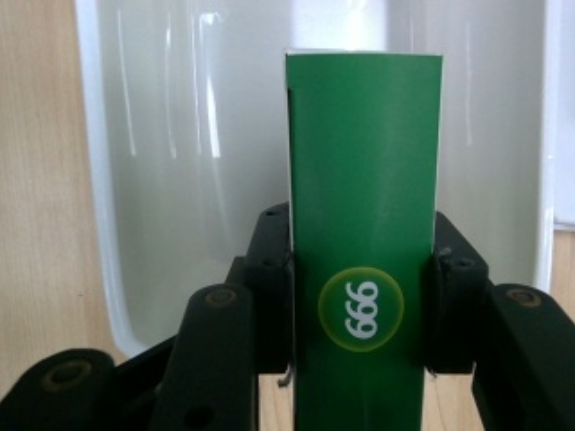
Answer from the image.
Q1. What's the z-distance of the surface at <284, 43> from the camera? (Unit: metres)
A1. 0.261 metres

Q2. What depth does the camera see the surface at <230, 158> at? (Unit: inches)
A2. 10.6 inches

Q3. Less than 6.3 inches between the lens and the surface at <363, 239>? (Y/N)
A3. Y

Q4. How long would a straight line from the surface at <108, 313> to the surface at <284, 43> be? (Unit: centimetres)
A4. 22.0 centimetres

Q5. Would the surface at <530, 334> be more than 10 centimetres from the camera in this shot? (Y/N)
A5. N

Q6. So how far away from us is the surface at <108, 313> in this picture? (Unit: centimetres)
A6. 28.0 centimetres

